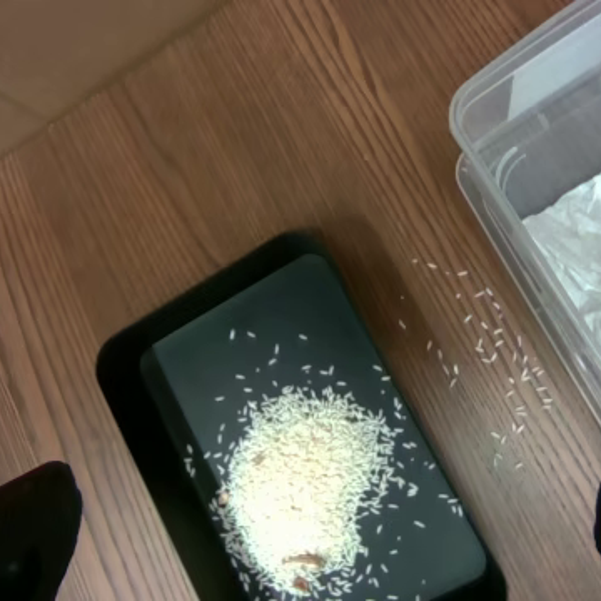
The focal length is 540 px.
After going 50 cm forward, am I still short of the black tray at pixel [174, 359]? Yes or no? No
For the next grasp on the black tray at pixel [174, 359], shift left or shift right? Left, as far as I can tell.
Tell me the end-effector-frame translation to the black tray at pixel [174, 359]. Move 12.6 cm left, 14.7 cm down and 27.7 cm forward.
